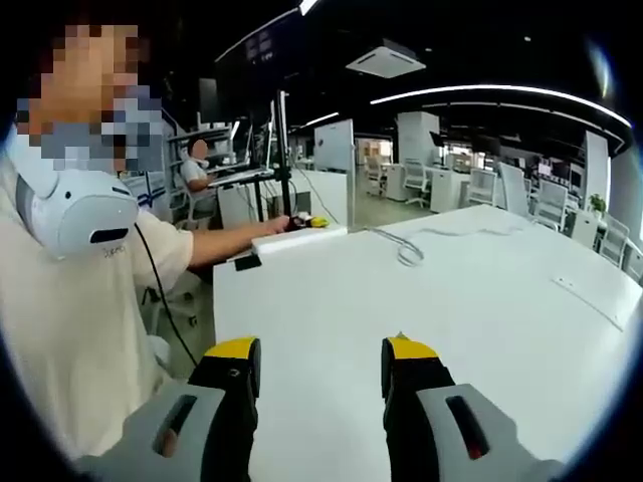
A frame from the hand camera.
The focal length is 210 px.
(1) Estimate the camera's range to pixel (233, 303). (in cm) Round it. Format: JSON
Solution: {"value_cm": 28}
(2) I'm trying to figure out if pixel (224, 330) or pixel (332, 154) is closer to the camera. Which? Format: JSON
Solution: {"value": "pixel (224, 330)"}
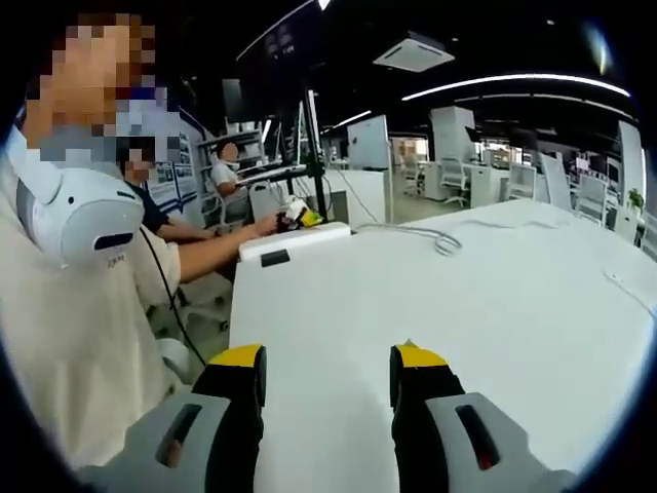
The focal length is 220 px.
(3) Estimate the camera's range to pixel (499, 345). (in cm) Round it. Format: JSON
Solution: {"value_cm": 14}
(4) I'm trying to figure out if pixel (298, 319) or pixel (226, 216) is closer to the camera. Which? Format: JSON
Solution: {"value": "pixel (298, 319)"}
